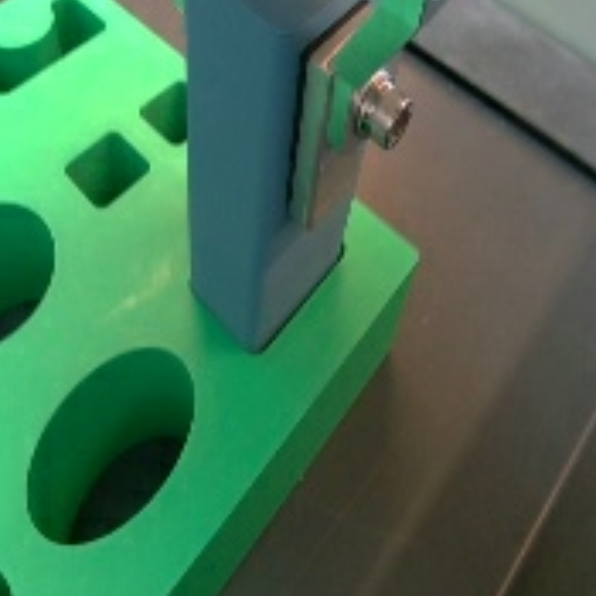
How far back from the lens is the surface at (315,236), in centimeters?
It's 16.8 cm away.

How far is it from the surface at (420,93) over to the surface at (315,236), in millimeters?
Roughly 190 mm.

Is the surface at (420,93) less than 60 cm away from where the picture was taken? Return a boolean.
true

